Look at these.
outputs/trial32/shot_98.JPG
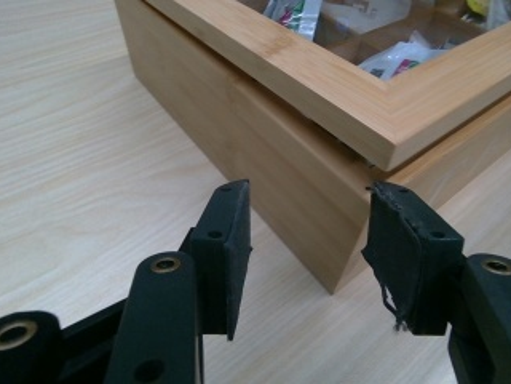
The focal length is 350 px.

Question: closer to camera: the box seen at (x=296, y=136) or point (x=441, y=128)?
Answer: point (x=441, y=128)

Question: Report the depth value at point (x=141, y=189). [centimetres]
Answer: 21.1 cm

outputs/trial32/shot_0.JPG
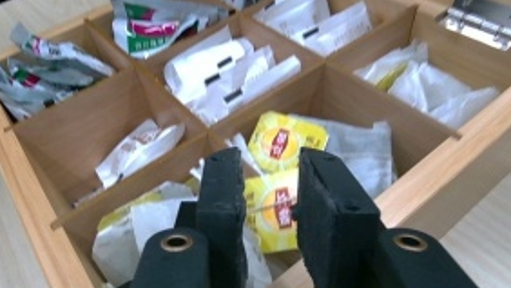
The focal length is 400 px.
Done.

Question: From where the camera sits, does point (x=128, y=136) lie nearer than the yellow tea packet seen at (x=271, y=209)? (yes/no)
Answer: no

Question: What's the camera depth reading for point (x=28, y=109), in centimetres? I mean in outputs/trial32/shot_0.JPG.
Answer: 19.5 cm

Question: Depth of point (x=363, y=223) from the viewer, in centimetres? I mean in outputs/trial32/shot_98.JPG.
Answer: 12.1 cm

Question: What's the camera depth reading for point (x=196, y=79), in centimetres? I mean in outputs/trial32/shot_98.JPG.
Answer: 18.5 cm

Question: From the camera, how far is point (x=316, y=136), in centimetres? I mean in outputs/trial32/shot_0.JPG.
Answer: 17.7 cm

